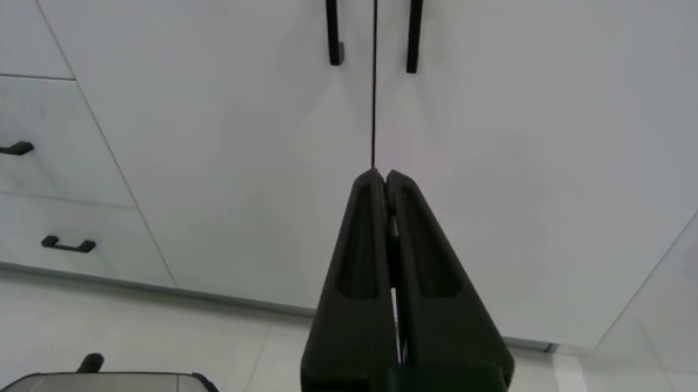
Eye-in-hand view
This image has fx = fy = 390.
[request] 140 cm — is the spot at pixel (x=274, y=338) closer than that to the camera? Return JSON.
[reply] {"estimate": true}
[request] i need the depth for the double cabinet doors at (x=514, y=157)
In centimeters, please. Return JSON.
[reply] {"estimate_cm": 44.6}
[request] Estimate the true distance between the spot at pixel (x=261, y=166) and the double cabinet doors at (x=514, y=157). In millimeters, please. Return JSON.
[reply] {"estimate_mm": 325}
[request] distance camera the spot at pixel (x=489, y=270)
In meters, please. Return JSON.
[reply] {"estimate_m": 0.576}
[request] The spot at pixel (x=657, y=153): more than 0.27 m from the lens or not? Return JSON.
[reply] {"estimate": true}
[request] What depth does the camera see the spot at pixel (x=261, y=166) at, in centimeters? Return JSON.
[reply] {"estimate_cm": 53.0}
